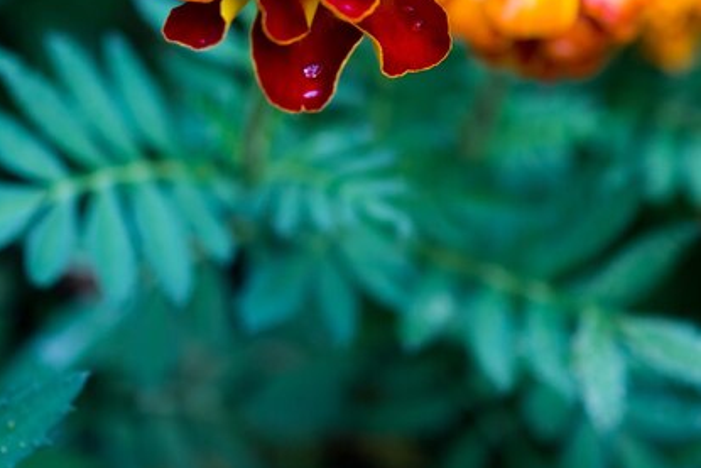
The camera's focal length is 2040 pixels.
1. how wide the leaf at <163, 239> is?
0.6 cm
2. Nearer to camera: the red petal at <303, 63>, or the leaf at <163, 239>?
a) the leaf
b) the red petal
b) the red petal
3. Ignore everything else; how wide is the red petal at <303, 63>?
1.3 cm
